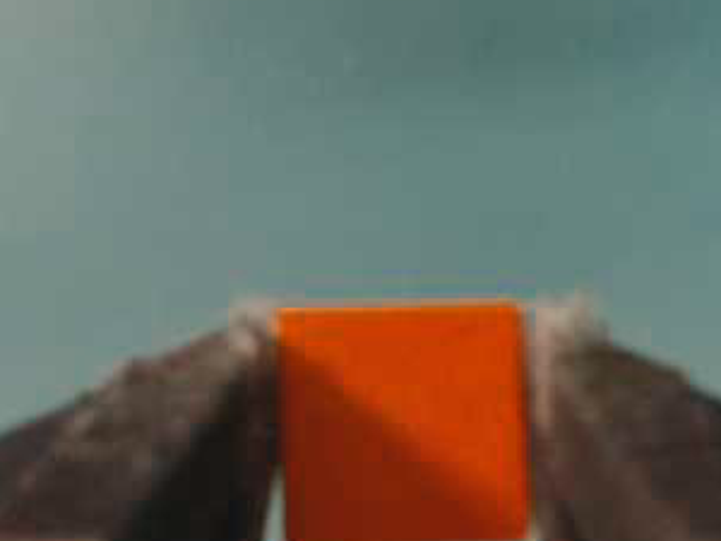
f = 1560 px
Determine whether the block at (402, 421) is located at a distance greater than 310 mm from the camera. True or false?

false

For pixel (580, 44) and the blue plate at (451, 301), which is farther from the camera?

I can't see the blue plate here.

